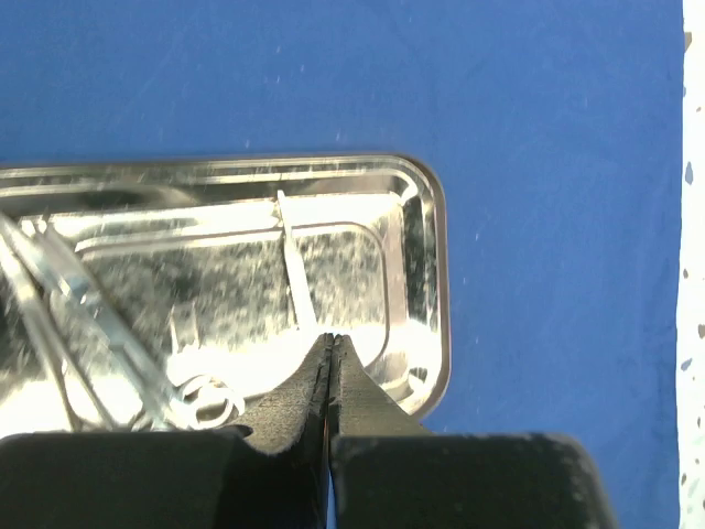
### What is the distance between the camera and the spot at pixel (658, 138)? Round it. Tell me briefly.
Roughly 35 cm from the viewpoint.

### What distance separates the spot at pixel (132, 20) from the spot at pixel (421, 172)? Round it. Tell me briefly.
It comes to 16 cm.

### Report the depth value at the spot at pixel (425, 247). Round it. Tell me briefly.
The spot at pixel (425, 247) sits about 27 cm away.

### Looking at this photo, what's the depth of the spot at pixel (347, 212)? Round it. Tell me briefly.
The spot at pixel (347, 212) sits about 24 cm away.

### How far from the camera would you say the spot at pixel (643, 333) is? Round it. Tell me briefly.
Estimated at 37 cm.

